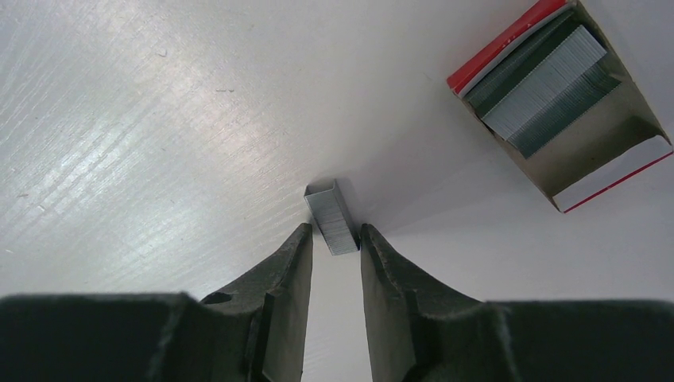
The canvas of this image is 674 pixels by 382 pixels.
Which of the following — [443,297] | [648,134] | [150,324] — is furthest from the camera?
[648,134]

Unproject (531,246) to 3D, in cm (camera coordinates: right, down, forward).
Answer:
(8.4, 2.4, 15.0)

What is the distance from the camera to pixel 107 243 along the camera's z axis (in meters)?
0.17

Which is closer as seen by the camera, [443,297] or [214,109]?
[443,297]

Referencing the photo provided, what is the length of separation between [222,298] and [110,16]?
9.9cm

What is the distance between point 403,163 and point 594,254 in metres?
0.10

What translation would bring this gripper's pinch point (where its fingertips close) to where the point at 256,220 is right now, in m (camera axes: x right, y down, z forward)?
(-0.035, -0.004, 0.002)

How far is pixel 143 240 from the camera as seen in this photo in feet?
0.53

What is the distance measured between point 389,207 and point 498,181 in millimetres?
44

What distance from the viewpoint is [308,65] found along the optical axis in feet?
0.37

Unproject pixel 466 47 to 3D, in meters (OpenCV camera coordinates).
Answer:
(0.040, -0.045, 0.106)

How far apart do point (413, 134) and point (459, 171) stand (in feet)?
0.08

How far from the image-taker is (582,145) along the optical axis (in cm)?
12.0

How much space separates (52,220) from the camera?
0.16 m

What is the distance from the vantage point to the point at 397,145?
0.13 metres

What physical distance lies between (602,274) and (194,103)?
19.0 cm

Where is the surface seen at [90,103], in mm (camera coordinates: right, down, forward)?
(-92, -32, 125)

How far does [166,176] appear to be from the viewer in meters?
0.14

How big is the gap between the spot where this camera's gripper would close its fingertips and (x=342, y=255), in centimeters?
1.6

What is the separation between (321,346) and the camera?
0.20 m

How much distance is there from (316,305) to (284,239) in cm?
4.9

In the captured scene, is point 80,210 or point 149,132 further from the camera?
point 80,210

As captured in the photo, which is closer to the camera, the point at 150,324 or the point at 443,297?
the point at 150,324

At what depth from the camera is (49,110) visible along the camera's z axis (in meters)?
0.13

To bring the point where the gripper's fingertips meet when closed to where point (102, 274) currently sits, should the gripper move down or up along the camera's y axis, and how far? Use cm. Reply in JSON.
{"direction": "down", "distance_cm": 2.7}

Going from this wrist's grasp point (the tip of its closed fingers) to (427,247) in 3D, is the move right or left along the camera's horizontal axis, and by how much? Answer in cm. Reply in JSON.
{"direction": "right", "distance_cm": 4.1}

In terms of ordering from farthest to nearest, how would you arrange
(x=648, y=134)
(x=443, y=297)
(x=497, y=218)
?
(x=497, y=218) > (x=648, y=134) > (x=443, y=297)
